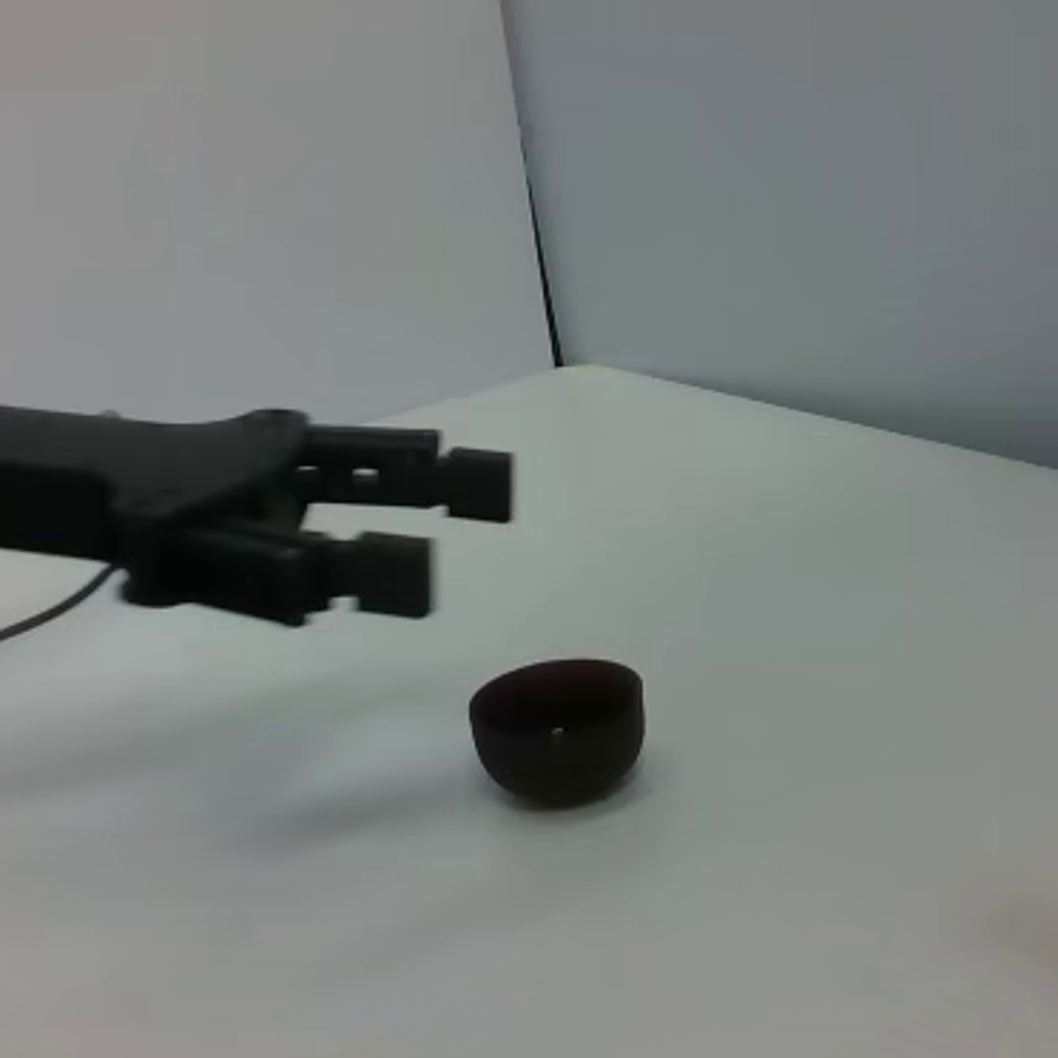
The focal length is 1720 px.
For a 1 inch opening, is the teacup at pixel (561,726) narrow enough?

No.

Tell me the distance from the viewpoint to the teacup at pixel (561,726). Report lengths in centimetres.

Somewhere near 51 centimetres.

